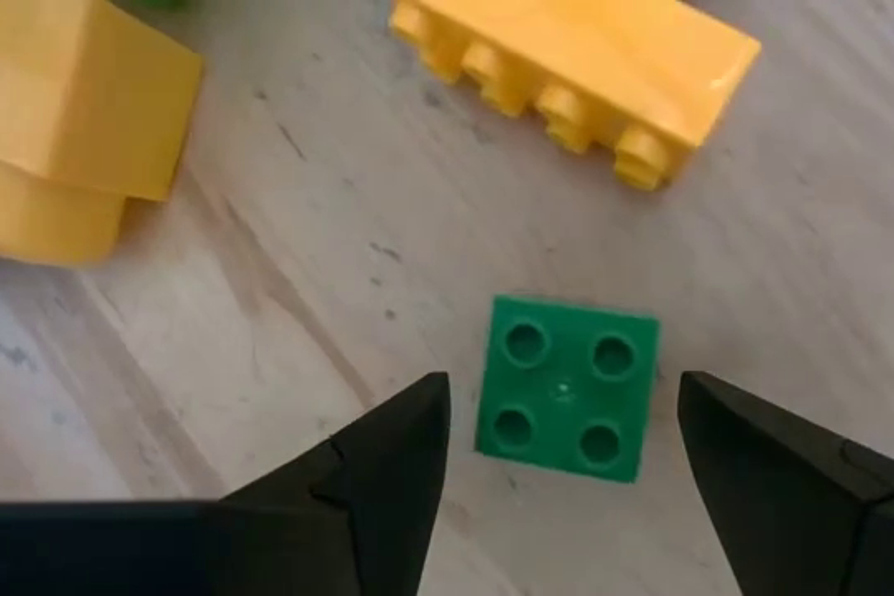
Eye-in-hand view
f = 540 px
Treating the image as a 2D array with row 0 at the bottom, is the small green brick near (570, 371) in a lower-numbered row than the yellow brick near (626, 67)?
Yes.
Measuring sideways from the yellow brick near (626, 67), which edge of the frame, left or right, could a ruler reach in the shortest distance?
Right.
